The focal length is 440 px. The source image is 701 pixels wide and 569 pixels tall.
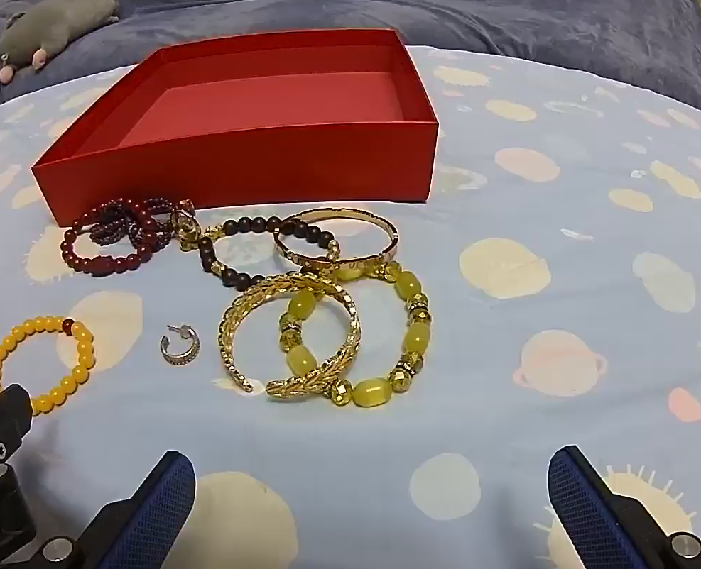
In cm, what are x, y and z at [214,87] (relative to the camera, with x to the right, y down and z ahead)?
(-13.7, -20.0, 39.7)

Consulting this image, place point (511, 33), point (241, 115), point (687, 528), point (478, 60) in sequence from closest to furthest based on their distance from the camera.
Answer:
point (687, 528)
point (241, 115)
point (478, 60)
point (511, 33)

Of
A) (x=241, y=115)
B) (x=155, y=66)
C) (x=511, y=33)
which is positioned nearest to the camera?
(x=241, y=115)

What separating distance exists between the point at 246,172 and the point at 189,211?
0.04 m

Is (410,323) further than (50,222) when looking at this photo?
No

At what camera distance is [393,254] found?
21.2 centimetres

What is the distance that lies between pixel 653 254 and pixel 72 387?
31.5cm

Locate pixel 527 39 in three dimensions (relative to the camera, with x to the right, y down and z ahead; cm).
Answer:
(38.6, -56.9, 83.1)

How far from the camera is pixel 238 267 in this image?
0.694ft

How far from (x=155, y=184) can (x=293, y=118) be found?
0.14 m

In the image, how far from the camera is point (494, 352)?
173mm

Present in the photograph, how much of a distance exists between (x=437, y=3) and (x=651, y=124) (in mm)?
786

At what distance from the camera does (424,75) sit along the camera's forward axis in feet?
1.36

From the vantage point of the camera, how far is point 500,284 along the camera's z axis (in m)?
0.20

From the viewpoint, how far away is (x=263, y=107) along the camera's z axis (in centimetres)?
34.9

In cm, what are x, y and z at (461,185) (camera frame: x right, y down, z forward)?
(6.7, -6.2, 26.1)

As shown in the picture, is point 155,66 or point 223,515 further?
point 155,66

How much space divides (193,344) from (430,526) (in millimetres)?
118

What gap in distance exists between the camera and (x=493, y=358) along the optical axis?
171mm

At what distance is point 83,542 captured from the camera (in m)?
0.06

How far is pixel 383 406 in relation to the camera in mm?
157

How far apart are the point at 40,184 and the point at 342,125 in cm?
18.7

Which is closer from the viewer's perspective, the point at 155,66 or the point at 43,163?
the point at 43,163
